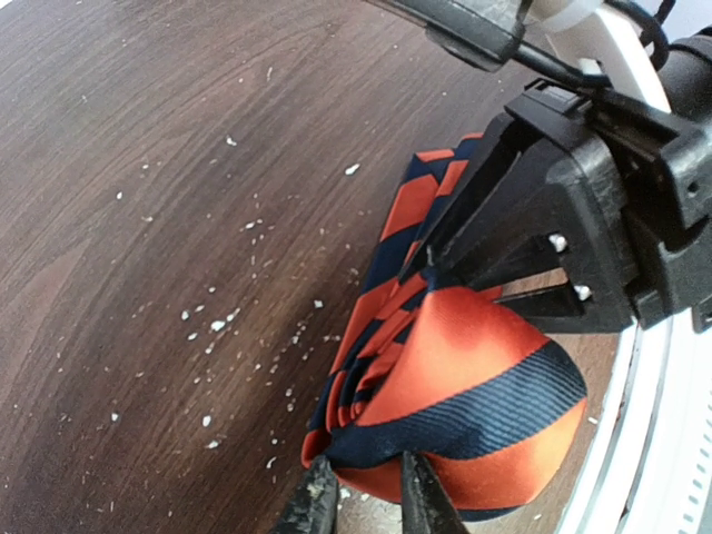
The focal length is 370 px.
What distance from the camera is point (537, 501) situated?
142 millimetres

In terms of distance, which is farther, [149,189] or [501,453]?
[149,189]

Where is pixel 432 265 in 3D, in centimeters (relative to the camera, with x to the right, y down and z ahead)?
(2.2, -0.4, 12.2)

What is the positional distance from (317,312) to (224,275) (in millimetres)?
45

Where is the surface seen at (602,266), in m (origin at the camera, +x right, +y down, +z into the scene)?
(0.063, -0.003, 0.086)

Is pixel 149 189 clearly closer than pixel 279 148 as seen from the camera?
Yes

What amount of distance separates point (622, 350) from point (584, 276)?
134 millimetres

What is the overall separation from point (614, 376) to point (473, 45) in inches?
7.35

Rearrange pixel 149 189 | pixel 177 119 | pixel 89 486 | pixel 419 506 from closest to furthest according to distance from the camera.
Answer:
pixel 419 506 → pixel 89 486 → pixel 149 189 → pixel 177 119

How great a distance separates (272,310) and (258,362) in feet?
0.075

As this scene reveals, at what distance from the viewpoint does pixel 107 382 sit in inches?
5.08

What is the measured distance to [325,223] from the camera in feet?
0.580

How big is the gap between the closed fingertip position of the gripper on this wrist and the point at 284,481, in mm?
56

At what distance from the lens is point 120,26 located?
216 mm

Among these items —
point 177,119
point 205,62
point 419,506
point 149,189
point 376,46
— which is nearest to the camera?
point 419,506

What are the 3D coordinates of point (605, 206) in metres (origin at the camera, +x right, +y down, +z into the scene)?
(0.058, -0.017, 0.077)

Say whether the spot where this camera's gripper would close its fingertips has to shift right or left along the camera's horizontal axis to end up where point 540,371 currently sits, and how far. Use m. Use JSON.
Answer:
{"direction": "right", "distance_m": 0.041}

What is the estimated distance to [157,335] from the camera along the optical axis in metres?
0.142

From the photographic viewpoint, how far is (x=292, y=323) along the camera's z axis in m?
0.155

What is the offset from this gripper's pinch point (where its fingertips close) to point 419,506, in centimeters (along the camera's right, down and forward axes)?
(1.0, -0.4, -2.6)

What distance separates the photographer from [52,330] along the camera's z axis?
13.0cm

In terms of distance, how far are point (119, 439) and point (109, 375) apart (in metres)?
0.028

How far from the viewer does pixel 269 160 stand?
7.29 inches

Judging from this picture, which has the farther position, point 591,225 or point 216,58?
point 216,58

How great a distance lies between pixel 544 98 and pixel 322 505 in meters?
0.135

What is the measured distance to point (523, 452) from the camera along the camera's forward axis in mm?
78

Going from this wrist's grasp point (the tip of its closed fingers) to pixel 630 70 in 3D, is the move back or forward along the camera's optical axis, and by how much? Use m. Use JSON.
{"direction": "back", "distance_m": 0.025}
